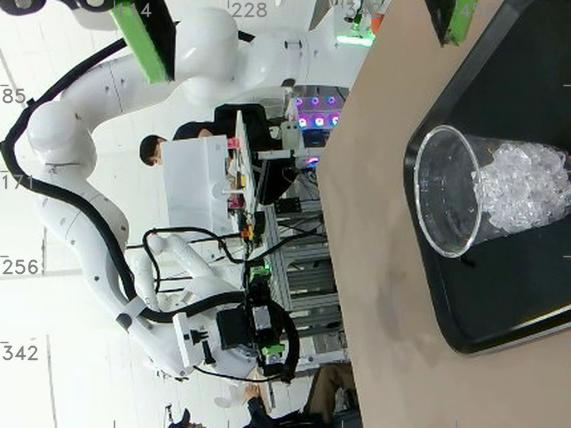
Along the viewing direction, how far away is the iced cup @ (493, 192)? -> About 29.1 centimetres.
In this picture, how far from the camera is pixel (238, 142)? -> About 292.9 centimetres.
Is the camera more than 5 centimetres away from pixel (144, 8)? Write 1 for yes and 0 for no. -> 1
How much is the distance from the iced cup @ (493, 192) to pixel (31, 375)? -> About 402.4 centimetres.
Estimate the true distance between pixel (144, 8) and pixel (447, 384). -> About 54.3 centimetres.
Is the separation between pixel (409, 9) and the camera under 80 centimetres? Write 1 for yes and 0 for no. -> 1
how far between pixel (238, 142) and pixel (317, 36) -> About 204.7 centimetres.
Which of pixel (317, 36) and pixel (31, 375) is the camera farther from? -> Pixel (31, 375).
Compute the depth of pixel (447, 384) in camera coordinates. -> About 53.0 centimetres.
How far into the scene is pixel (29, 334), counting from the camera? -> About 352.6 centimetres.
